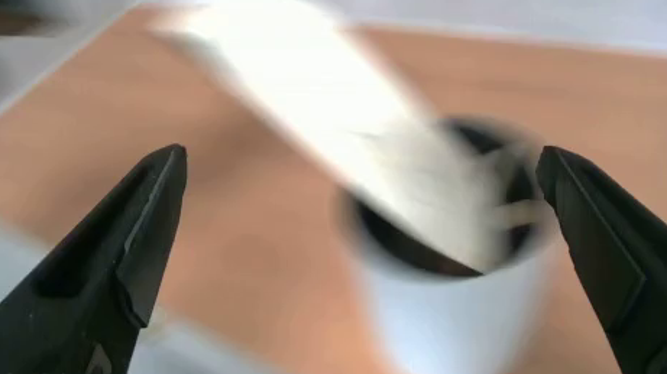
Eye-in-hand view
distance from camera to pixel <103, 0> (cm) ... 99.1
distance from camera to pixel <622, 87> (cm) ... 59.6
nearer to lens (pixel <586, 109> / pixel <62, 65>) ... pixel <586, 109>
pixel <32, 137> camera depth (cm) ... 88.6
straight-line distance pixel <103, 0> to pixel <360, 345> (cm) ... 92.8
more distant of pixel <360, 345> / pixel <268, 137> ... pixel <268, 137>
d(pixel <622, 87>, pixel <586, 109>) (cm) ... 5.8
